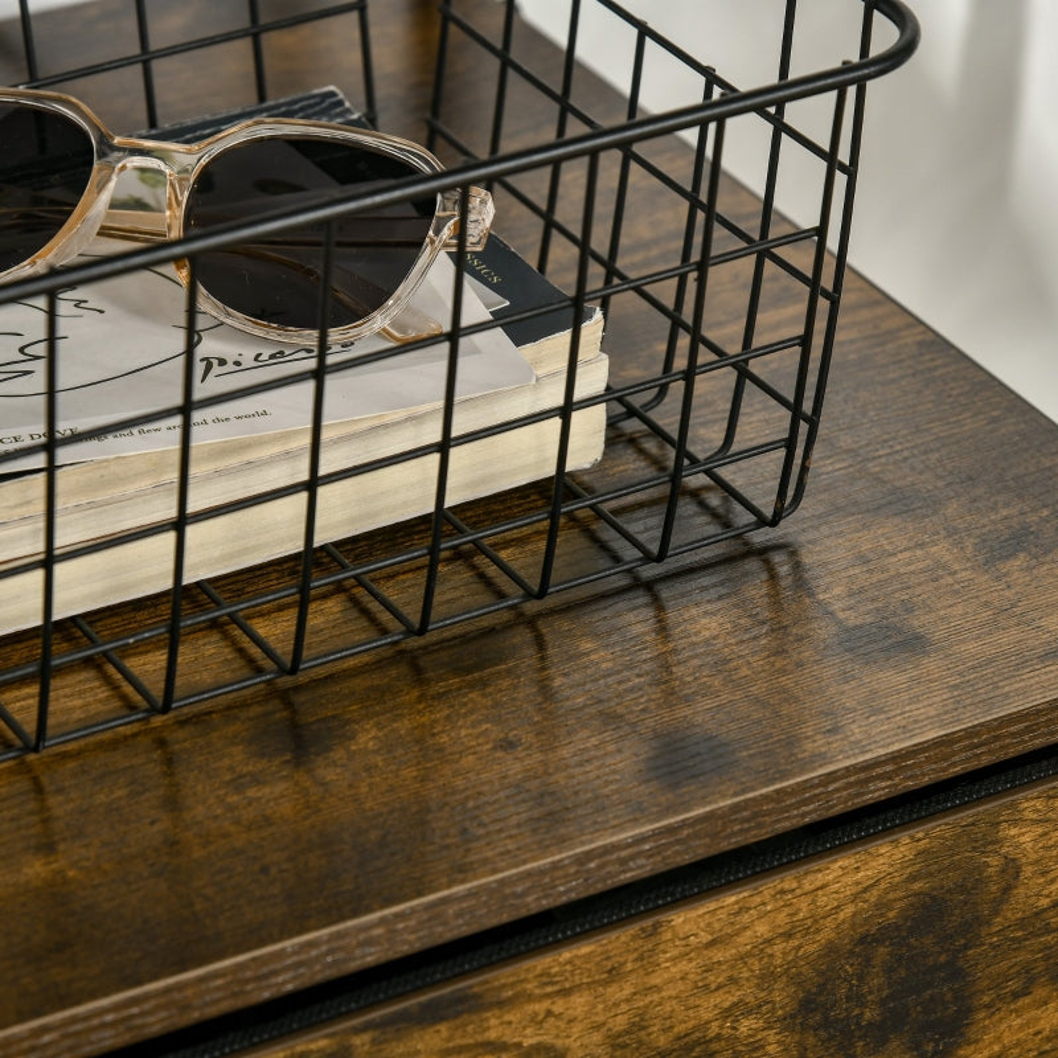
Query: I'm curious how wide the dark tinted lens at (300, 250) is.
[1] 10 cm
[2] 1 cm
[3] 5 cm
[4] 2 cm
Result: 3
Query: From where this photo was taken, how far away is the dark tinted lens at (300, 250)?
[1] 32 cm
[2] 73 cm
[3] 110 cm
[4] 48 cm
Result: 4
